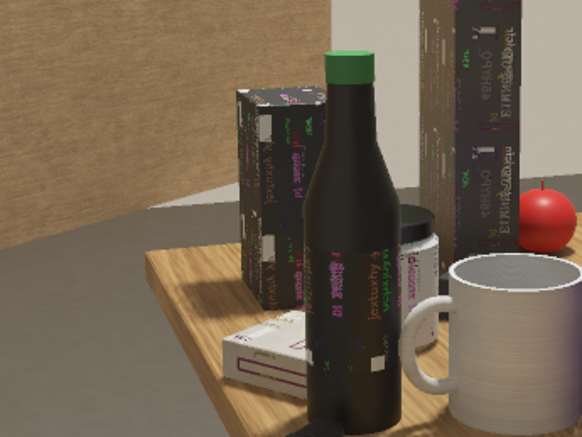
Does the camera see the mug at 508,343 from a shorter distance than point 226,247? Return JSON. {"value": true}
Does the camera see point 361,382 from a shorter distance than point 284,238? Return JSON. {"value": true}
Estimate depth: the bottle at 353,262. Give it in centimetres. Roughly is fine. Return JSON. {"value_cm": 76}
